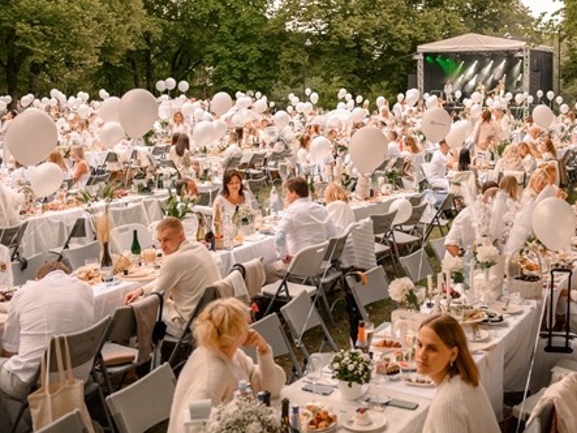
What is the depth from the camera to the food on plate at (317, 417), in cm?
394.2
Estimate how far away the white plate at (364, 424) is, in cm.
396.5
